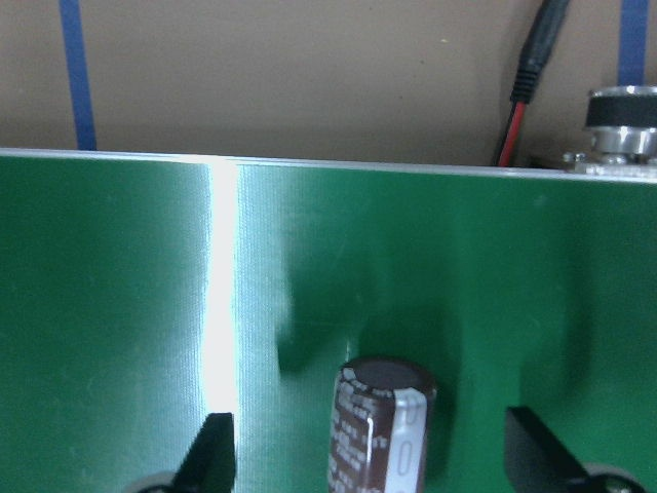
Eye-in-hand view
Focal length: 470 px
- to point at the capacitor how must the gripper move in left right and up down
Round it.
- right by 0 cm; up by 2 cm
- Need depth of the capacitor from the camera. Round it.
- ~13 cm
